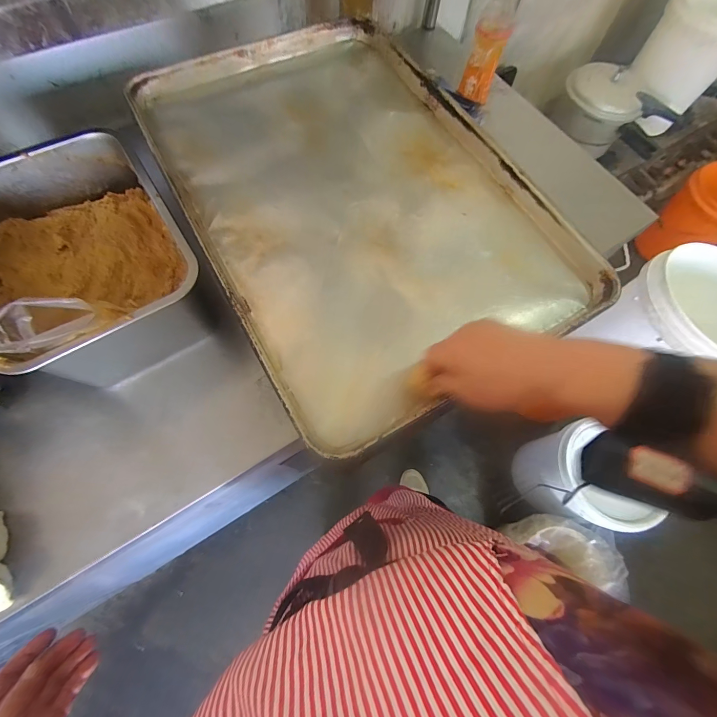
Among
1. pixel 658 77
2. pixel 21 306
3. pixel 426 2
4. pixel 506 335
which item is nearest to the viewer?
pixel 506 335

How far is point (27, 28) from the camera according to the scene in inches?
16.34

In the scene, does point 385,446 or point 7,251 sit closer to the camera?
point 7,251

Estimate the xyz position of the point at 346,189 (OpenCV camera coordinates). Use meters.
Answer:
(-0.015, -0.223, 0.447)

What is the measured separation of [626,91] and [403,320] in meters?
1.483

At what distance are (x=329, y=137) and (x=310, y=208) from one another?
0.134 metres

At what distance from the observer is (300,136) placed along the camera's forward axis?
486 mm

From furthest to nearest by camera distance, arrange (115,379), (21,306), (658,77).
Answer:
(658,77), (115,379), (21,306)

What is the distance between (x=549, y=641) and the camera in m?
0.155

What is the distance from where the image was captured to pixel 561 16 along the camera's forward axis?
1.149 metres

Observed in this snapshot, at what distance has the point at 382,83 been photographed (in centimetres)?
53.0

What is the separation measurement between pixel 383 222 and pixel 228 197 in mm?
200

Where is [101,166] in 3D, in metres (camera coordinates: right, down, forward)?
(-0.423, -0.317, 0.560)

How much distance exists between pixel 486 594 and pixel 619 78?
5.650ft

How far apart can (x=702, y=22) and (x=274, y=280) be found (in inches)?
65.95

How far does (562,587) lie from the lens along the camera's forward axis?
0.188 meters

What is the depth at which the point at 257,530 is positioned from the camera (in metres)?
1.180

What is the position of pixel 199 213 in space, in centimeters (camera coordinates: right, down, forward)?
(-19.9, -18.3, 42.6)

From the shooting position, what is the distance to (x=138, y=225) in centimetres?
55.5

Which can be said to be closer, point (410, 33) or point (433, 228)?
point (433, 228)

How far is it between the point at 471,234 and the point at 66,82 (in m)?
0.879

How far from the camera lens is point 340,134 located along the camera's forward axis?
0.489m

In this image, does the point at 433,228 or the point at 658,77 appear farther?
the point at 658,77
